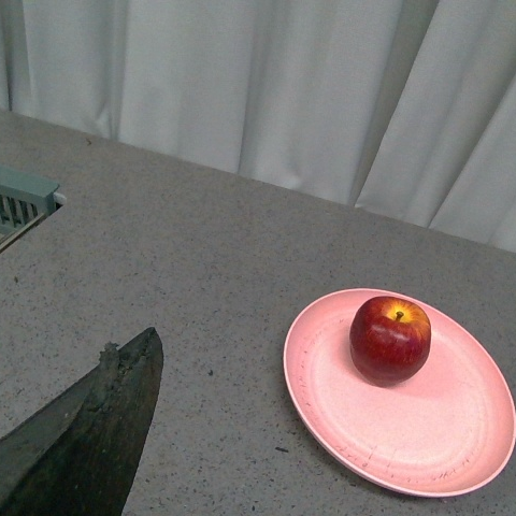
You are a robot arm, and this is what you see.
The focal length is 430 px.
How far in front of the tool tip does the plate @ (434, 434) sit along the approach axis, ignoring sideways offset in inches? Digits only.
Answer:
7.0
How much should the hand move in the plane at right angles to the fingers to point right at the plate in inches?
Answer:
4.5 to the right and 10.3 down
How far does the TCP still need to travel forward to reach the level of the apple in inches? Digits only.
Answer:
8.8
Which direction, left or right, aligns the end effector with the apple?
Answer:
right
